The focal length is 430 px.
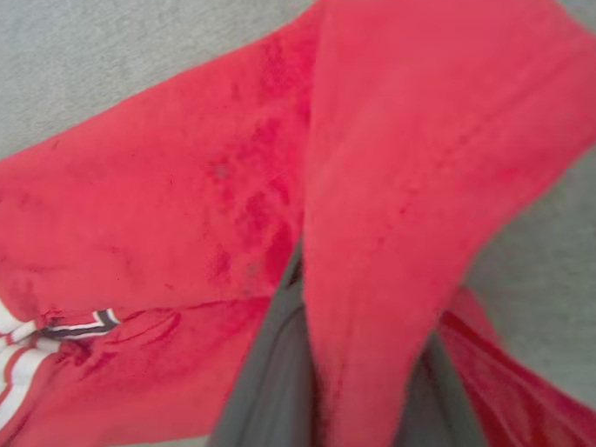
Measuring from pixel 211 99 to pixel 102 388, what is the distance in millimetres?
141

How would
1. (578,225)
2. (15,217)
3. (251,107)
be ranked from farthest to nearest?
(15,217) → (251,107) → (578,225)

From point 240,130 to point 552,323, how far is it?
12.6 cm

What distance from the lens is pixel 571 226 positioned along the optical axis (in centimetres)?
12.0

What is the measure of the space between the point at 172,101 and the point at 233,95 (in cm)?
2.7

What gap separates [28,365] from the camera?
0.229 meters

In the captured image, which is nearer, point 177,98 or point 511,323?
point 511,323

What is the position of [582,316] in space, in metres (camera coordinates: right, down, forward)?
(0.087, 0.028, 0.122)

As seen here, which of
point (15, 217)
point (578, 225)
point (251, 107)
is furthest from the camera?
point (15, 217)

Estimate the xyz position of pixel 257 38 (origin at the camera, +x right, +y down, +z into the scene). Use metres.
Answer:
(-0.016, -0.073, 0.164)

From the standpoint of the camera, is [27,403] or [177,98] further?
[27,403]

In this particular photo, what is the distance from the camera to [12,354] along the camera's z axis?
23.5 cm

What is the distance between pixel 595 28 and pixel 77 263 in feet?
0.733

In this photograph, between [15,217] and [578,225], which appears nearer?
[578,225]

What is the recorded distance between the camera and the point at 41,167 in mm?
215

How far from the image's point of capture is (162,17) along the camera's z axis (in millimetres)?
188

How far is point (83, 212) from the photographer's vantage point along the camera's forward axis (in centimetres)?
20.4

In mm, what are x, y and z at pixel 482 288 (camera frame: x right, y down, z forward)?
(61, 21, 136)

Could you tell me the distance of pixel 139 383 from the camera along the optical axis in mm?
194

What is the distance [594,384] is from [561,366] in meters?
0.010

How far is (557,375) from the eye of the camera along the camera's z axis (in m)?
0.128

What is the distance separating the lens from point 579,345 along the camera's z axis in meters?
0.123

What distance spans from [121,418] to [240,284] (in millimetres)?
92
